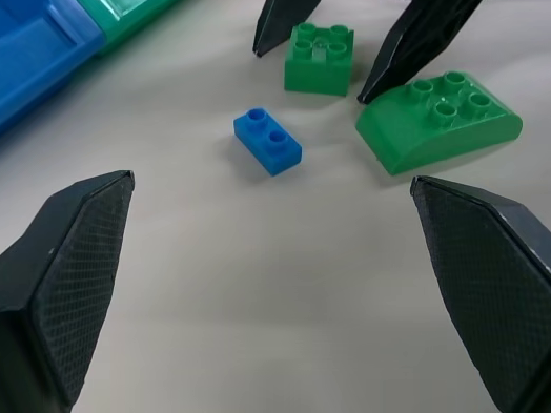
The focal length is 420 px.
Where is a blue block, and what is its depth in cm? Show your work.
Location: (260, 133)
Edges: (242, 116), (291, 166)
Span in the image = sqrt((291 - 242)**2 + (166 - 116)**2) = 70 px
True span ~ 3.1 cm
Depth = focal length * true span / span in the image = 420 * 3.1 / 70 = 18.6 cm
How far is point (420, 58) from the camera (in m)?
0.184
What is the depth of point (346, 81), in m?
0.198
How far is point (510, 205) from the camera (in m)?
0.075
